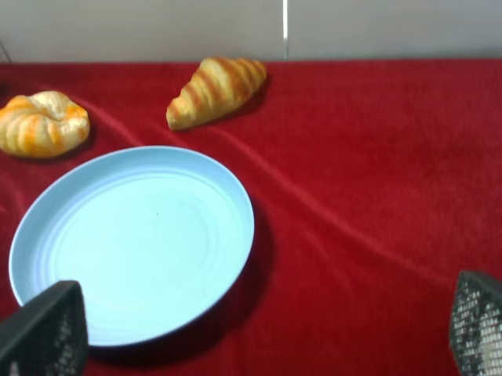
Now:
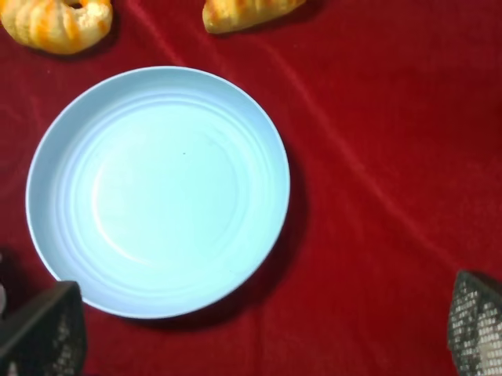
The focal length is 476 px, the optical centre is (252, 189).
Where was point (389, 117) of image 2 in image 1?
[331, 166]
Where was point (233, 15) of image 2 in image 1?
[191, 111]
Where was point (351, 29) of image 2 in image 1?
[287, 114]
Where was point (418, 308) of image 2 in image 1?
[391, 308]
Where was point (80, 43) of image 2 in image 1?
[62, 146]
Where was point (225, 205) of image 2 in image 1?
[198, 248]
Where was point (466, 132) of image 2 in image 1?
[397, 168]
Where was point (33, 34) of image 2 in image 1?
[21, 142]
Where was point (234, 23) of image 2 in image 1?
[193, 118]
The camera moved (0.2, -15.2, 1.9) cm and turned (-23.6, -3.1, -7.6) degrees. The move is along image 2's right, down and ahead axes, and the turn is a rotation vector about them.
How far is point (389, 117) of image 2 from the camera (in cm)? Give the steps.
Same point in image 1: (331, 166)
Lens distortion: small
Without the rotation = (331, 166) rotated by (23.6, 3.1, 7.6) degrees = (385, -33)
Shift in y = -33 − 117 = -150 px
Pixels from centre = -33 − 189 = -222 px
Depth = (focal length × move down − pixels from centre × move ahead) ÷ shift = (476 × (-15.2) − (-222) × 1.9) ÷ (-150) = (-7235.2 − (-421.8)) ÷ (-150) = -6813.4 ÷ (-150) = 45.4 cm
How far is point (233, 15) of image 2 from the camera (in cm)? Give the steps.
Same point in image 1: (191, 111)
Lens distortion: small
Without the rotation = (191, 111) rotated by (23.6, 3.1, 7.6) degrees = (236, -125)
Shift in y = -125 − 15 = -140 px
Pixels from centre = -125 − 189 = -314 px
Depth = (focal length × move down − pixels from centre × move ahead) ÷ shift = (476 × (-15.2) − (-314) × 1.9) ÷ (-140) = (-7235.2 − (-596.6)) ÷ (-140) = -6638.6 ÷ (-140) = 47.4 cm
